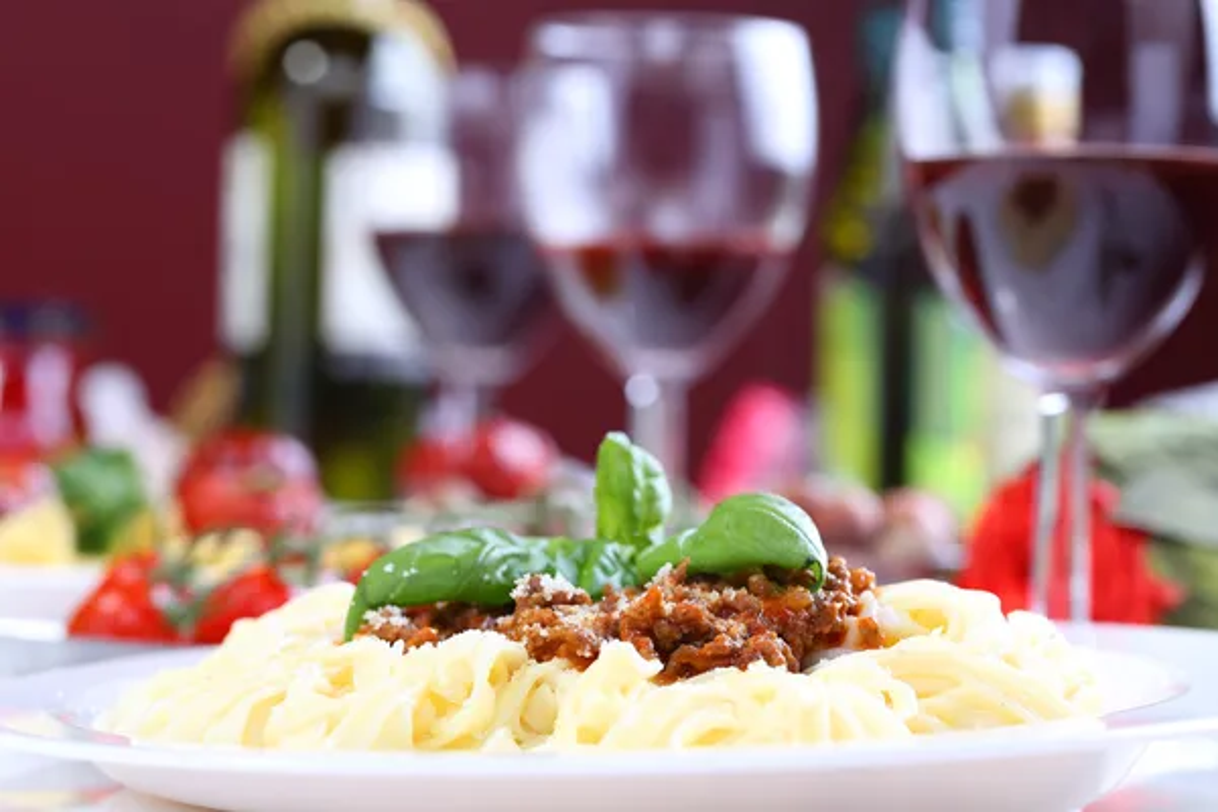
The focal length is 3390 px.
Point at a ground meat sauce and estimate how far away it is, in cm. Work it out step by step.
Position in the image: (664, 620)
Opposite edges: (360, 632), (871, 620)
Apparent size = √((871 − 360)² + (632 − 620)²) = 511 px
True size ≈ 10.0 cm
Depth = focal length × true size / apparent size = 3390 × 10.0 / 511 = 66.3 cm
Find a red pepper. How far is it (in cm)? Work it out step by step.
Position in the image: (1109, 557)
Opposite edges: (975, 526), (1180, 593)
Apparent size = √((1180 − 975)² + (593 − 526)²) = 216 px
True size ≈ 5.8 cm
Depth = focal length × true size / apparent size = 3390 × 5.8 / 216 = 91.0 cm
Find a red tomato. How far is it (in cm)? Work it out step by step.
Position in the image: (250, 484)
Opposite edges: (177, 486), (319, 486)
Apparent size = 319 − 177 = 142 px
True size ≈ 4.9 cm
Depth = focal length × true size / apparent size = 3390 × 4.9 / 142 = 117.0 cm
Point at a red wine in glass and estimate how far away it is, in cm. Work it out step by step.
Position in the image: (1070, 248)
Opposite edges: (924, 240), (1204, 260)
Apparent size = √((1204 − 924)² + (260 − 240)²) = 281 px
True size ≈ 7.1 cm
Depth = focal length × true size / apparent size = 3390 × 7.1 / 281 = 85.7 cm
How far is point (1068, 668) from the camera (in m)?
0.685
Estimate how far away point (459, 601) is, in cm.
69.8
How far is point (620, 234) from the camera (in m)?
1.075
